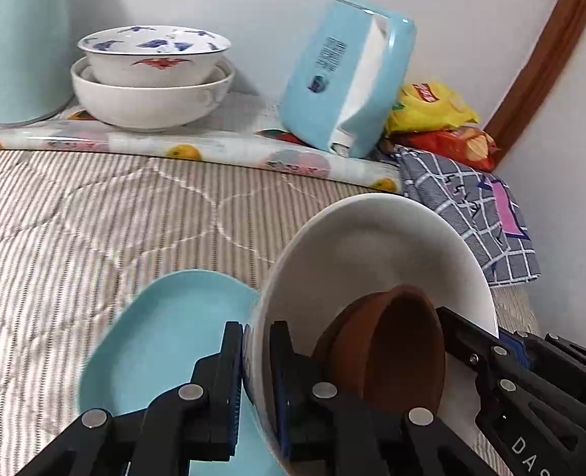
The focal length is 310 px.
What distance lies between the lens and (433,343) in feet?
0.419

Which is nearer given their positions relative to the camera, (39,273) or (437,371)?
(437,371)

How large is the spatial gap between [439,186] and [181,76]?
0.313m

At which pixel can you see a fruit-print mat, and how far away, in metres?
[168, 149], 0.301 metres

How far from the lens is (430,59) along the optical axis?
466 mm

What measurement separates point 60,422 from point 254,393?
171 mm

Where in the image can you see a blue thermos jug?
(20, 34)

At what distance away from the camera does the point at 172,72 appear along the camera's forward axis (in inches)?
10.25

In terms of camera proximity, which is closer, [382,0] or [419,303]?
[419,303]

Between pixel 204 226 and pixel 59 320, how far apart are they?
0.153 metres

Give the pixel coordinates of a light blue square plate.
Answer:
[168,355]

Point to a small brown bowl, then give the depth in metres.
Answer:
[393,350], 0.134 metres

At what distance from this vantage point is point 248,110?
0.430m

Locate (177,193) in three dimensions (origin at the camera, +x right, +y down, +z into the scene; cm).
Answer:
(-11.2, -4.5, 29.2)

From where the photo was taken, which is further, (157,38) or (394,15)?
(157,38)

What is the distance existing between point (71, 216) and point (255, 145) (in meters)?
0.205

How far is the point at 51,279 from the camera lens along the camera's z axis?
0.641ft

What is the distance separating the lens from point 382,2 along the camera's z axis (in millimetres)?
374

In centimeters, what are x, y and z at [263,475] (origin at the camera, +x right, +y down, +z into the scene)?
(-1.5, 15.6, 16.3)

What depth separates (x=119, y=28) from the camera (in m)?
0.303

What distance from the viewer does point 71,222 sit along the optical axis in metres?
0.231
